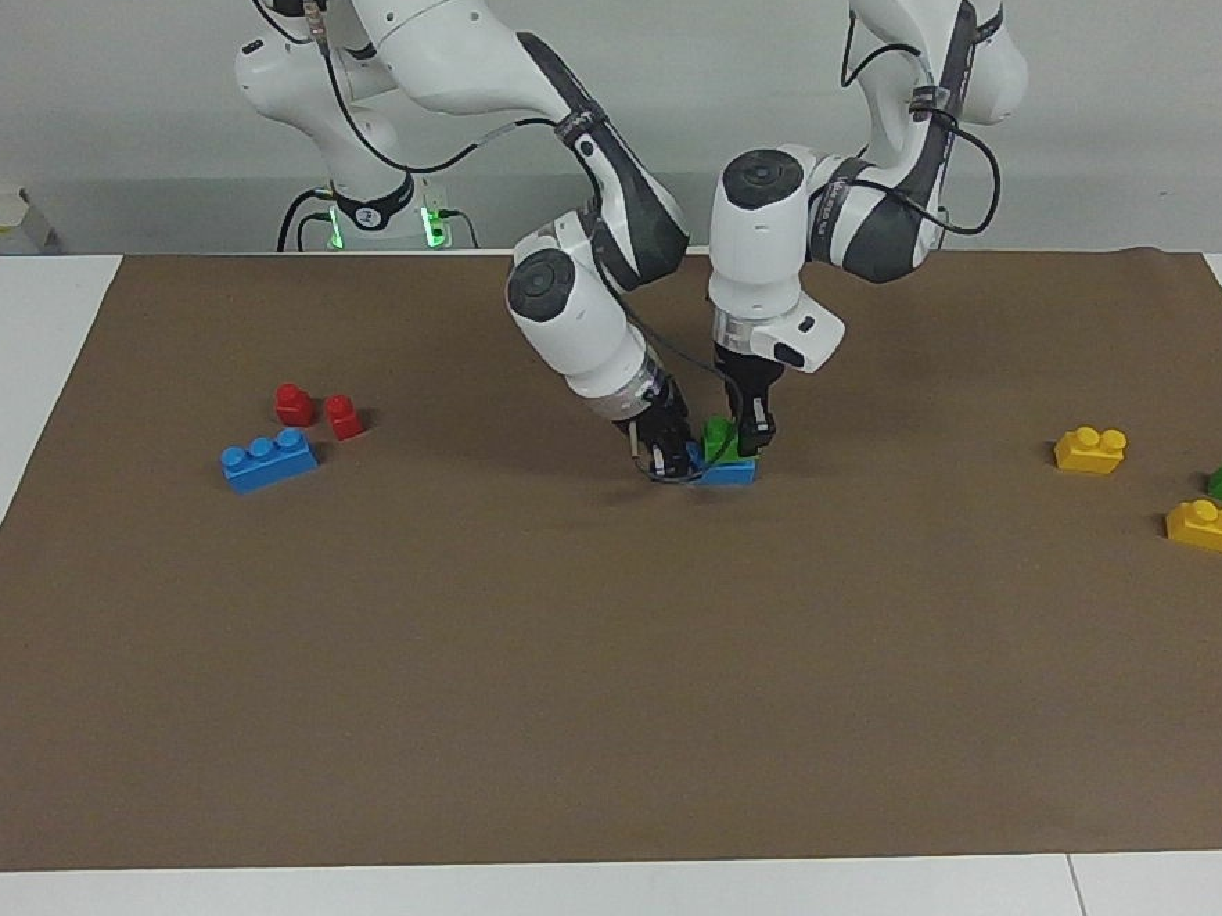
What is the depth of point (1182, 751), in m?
0.848
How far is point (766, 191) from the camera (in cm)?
71.1
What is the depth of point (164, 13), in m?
1.560
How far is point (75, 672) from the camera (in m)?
0.871
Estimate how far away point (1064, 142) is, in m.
1.900
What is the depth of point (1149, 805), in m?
0.815
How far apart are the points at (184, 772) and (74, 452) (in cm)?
43.6
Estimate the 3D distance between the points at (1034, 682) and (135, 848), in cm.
88.6
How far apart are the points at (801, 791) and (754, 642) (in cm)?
15.2
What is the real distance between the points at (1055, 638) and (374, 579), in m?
0.740
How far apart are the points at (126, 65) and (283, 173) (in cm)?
33.7
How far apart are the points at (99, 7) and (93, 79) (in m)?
0.163
